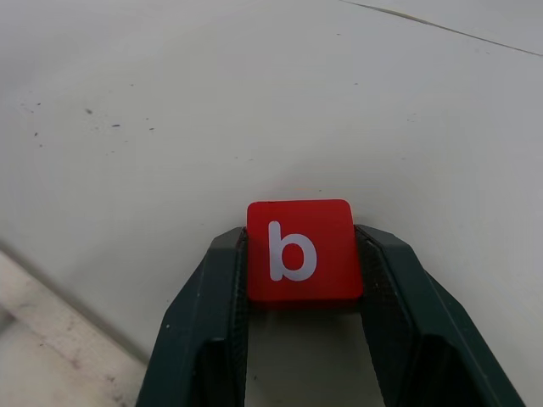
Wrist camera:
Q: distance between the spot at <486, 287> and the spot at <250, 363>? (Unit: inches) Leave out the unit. 2.7
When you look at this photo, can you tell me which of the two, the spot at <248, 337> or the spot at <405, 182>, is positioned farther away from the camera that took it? spot at <405, 182>
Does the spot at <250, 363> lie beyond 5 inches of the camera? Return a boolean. False
